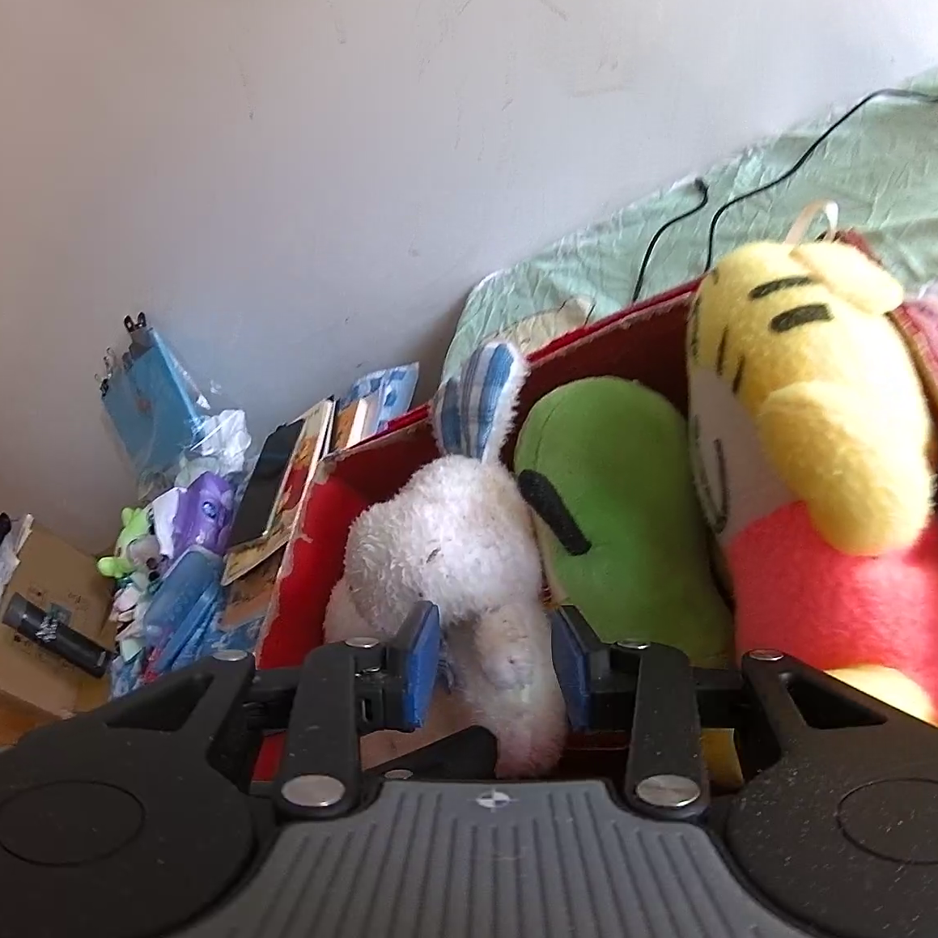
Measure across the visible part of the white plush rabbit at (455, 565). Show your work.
Physical span ≈ 6.8 cm
Opposite edges: (342, 578), (538, 556)
Apparent span = sqrt((538 - 342)^2 + (578 - 556)^2) = 197 px
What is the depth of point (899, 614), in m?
0.109
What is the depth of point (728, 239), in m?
0.429
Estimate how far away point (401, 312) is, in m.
0.699
